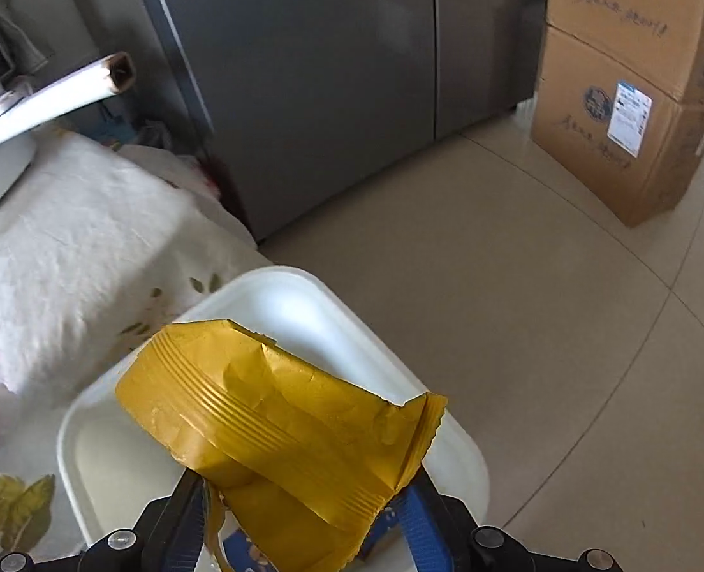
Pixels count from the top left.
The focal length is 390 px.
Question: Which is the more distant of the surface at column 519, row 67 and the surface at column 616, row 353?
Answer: the surface at column 519, row 67

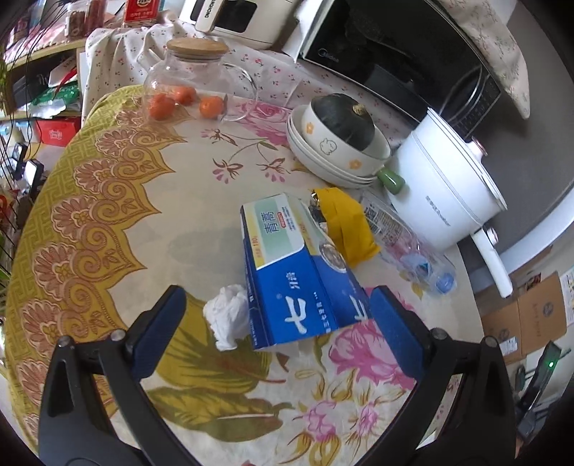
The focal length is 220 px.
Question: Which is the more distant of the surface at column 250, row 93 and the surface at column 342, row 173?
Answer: the surface at column 250, row 93

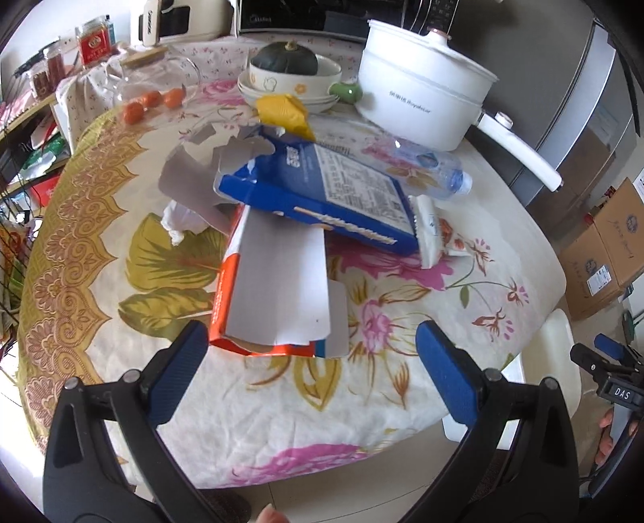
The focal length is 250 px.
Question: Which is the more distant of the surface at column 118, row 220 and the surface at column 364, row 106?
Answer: the surface at column 364, row 106

